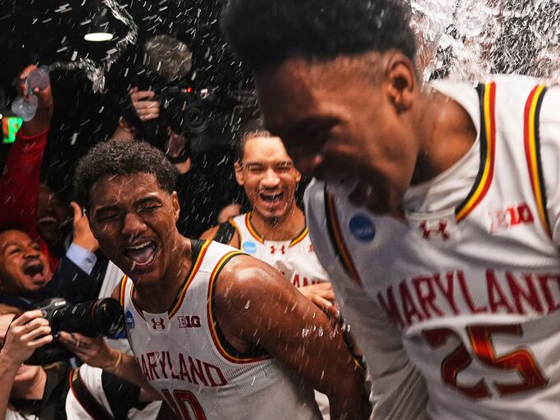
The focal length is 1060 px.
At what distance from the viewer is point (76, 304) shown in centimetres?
336

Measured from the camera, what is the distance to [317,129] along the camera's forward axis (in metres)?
1.64

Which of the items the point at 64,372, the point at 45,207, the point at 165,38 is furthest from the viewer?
the point at 165,38

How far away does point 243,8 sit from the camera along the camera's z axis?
65.5 inches

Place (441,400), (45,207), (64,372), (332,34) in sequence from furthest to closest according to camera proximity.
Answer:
(45,207) > (64,372) > (441,400) > (332,34)

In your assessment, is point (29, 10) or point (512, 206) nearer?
point (512, 206)

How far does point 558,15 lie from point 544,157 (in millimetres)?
4479

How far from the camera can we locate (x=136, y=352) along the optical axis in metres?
3.16

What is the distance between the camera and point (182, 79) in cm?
616

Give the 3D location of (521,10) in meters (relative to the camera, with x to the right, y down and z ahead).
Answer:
(1.24, -1.03, 5.39)

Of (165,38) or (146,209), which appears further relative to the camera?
(165,38)

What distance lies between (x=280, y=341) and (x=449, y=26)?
211 cm

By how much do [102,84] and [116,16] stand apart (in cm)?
45

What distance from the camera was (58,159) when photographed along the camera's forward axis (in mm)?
6780

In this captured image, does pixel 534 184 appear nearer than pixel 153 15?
Yes

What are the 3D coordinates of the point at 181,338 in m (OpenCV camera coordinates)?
(-0.27, 0.35, 2.96)

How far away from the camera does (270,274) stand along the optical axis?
2.86 meters

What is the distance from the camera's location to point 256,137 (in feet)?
14.1

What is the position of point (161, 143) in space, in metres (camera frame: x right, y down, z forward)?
(-0.60, -0.34, 5.62)

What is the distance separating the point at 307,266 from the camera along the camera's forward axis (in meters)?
3.85

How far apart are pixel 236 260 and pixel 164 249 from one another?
21cm

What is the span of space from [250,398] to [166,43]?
3957mm

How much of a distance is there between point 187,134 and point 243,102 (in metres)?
0.39
